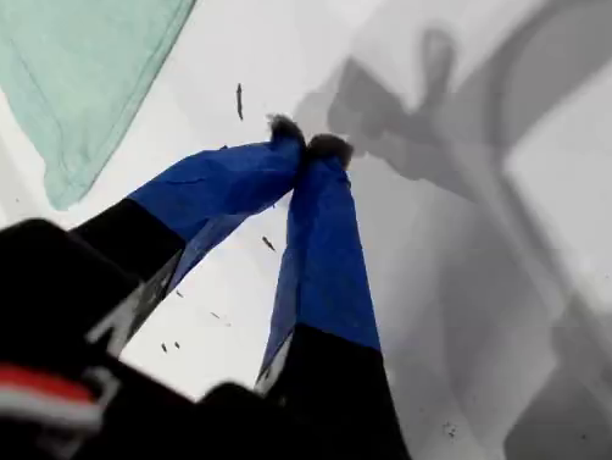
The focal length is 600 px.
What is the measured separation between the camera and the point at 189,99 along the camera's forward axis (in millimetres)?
223

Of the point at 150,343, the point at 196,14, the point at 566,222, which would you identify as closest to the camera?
the point at 566,222

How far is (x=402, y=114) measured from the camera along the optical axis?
0.567ft

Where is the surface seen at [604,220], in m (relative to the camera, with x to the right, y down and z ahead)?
(0.073, -0.002, 0.148)

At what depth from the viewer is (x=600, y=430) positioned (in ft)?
0.525

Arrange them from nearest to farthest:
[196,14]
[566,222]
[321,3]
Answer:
1. [566,222]
2. [321,3]
3. [196,14]

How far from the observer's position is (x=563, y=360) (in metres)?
0.162

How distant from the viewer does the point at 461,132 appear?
0.164 metres

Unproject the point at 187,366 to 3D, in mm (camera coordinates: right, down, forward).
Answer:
(-52, 60, 263)

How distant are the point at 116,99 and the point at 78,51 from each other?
3.0cm

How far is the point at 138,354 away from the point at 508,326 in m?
0.180

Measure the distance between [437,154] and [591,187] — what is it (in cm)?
4.1

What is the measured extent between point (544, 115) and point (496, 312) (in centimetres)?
5.6

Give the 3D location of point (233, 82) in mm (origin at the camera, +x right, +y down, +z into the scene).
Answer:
(-25, -52, 208)

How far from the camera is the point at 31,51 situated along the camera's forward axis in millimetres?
273

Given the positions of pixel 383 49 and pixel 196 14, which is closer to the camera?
pixel 383 49

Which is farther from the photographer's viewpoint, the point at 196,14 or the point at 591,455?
the point at 196,14

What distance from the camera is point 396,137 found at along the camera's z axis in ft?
0.577

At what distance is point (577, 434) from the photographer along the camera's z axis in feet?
0.538

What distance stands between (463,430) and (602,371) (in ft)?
0.155

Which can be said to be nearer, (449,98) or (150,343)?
(449,98)

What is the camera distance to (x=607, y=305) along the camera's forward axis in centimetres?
15.2

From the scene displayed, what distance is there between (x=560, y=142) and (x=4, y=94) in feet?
0.870
